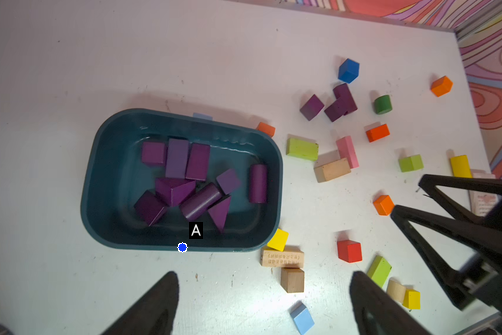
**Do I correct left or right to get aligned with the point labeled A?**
left

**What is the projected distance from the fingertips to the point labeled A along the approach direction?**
about 11.5 cm

